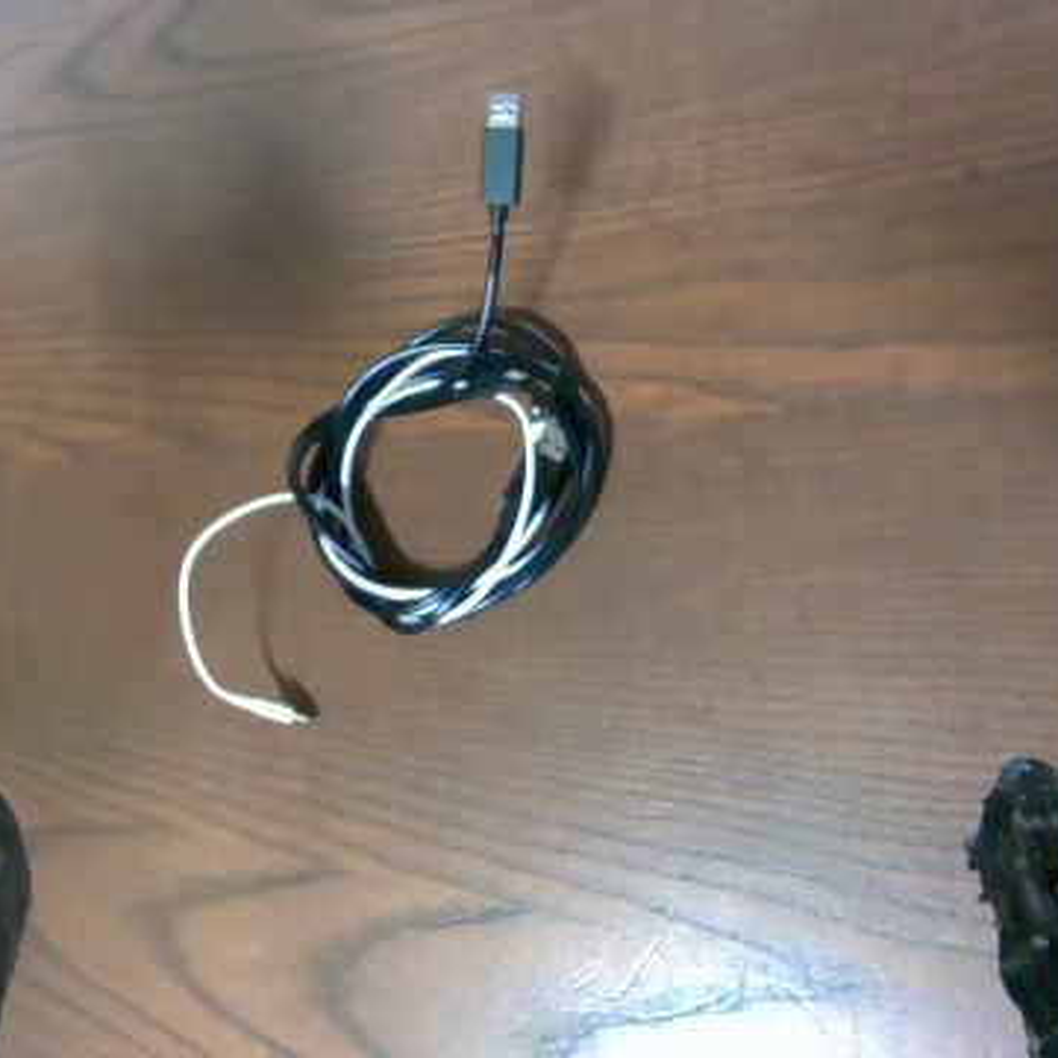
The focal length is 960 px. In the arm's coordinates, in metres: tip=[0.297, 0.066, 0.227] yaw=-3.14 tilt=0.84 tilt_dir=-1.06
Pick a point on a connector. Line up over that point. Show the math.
Connector: pixel (501, 171)
Going straight down, the gripper lands at: (842, 824)
Error right in the image ≈ -0.089 m
Error up in the image ≈ 0.226 m
Image right, in the arm's axes = (cos(yaw), sin(yaw)) = (cos(-3.14), sin(-3.14)) = (-1.000, -0.002)
Image up, in the arm's axes = (-sin(yaw), cos(yaw)) = (0.002, -1.000)
Move = error right · image right + error up · image up = -0.089 · (-1.000, -0.002) + 0.226 · (0.002, -1.000) = (0.089, -0.226) m
New position = tip + move = (0.297, 0.066) + (0.089, -0.226) = (0.386, -0.160) m
Length of the move = √(0.089² + (-0.226)²) = 0.243 m
Already lined up (within 0.02 m)? 0.243 ≥ 0.02, so no
